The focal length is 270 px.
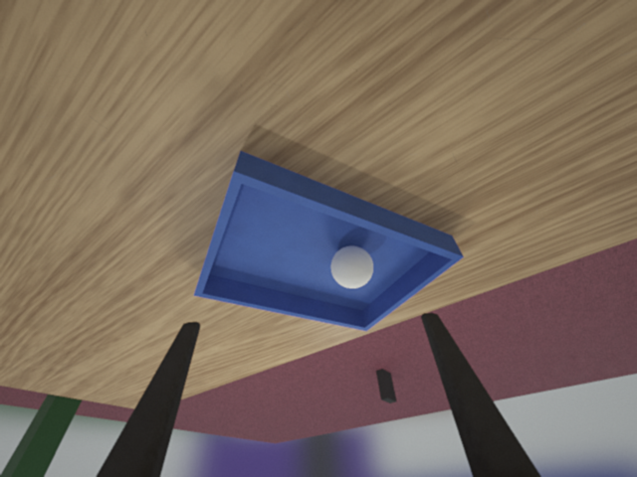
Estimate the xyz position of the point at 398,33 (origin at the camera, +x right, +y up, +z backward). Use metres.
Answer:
(0.044, 0.113, -0.151)

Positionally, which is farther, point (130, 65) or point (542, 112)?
point (542, 112)

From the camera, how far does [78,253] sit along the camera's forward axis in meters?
0.266

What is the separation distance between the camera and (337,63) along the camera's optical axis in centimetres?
16.0

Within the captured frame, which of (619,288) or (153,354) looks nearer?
(153,354)

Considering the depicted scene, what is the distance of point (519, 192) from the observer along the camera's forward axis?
23.4 centimetres

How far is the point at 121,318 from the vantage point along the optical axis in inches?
13.99

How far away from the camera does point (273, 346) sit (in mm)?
434

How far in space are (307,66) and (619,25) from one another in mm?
175

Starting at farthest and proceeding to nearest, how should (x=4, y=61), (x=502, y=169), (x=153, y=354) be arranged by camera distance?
(x=153, y=354)
(x=502, y=169)
(x=4, y=61)

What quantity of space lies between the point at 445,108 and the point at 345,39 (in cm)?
7.9

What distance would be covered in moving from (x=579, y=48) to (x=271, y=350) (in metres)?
0.468

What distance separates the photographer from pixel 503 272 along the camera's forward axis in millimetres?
317

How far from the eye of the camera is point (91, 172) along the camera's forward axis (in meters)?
0.204

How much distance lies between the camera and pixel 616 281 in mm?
1666

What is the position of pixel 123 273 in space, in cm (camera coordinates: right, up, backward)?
(-20.6, -3.7, -29.0)

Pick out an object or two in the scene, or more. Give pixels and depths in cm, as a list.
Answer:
- ball (351, 266): 24.1 cm
- tray (304, 242): 26.3 cm

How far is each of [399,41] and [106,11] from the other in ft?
0.506
